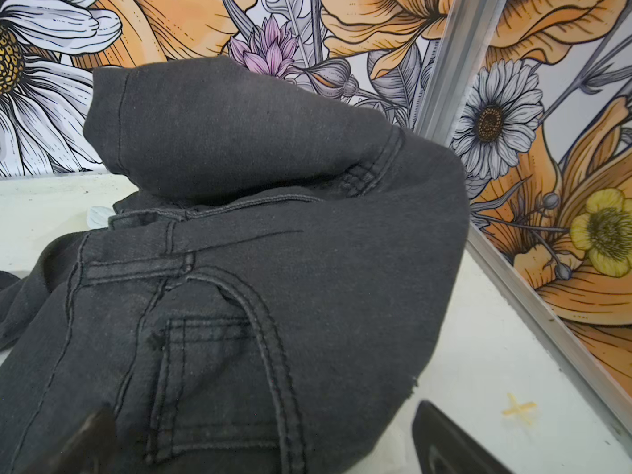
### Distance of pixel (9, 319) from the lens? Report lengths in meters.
0.16 m

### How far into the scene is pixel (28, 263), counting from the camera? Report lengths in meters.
0.24 m

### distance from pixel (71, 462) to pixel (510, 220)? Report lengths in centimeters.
42 cm

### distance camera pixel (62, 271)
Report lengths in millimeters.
186 mm

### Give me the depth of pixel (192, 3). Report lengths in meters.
0.32 m

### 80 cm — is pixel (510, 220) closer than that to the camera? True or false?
True

